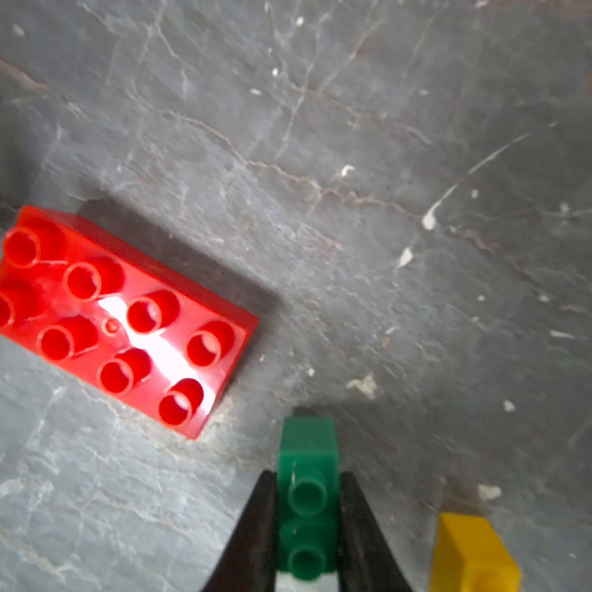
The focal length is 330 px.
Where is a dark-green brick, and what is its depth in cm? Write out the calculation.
Pixel: (309, 446)
Edges: (277, 498), (338, 498)
Size in the image = 338 − 277 = 61 px
Physical size ≈ 1.5 cm
Distance from the camera = focal length × physical size ÷ size in the image = 330 × 1.5 ÷ 61 = 8.1 cm
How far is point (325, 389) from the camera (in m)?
0.105
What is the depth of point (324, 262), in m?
0.102
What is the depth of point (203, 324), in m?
0.088
